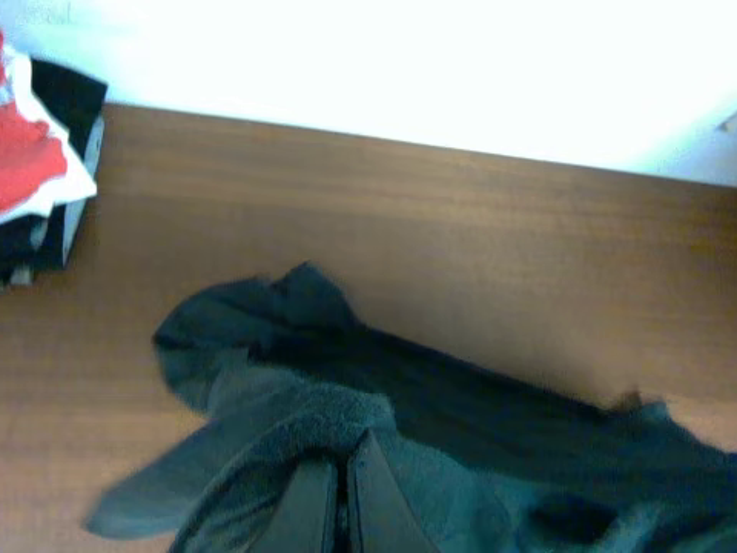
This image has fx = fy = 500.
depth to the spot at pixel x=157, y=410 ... 52.8 centimetres
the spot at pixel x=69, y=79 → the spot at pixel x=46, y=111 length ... 6.7 centimetres
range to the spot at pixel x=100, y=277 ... 57.2 centimetres
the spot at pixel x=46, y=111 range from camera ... 57.9 centimetres
